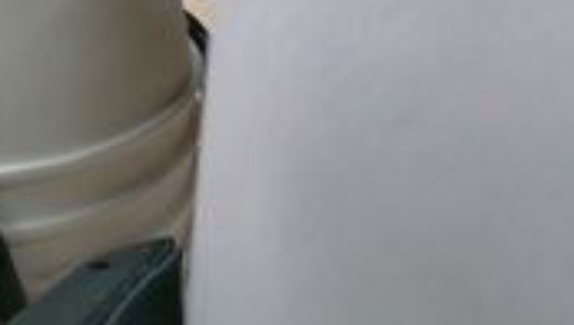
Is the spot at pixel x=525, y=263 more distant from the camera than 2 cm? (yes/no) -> Yes
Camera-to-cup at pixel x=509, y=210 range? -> Approximately 4.9 cm
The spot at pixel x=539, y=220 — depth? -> Approximately 4.8 cm
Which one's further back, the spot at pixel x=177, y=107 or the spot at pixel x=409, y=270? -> The spot at pixel x=177, y=107
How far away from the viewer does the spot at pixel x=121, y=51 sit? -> Approximately 14.8 cm
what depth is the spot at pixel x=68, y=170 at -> Approximately 14.7 cm
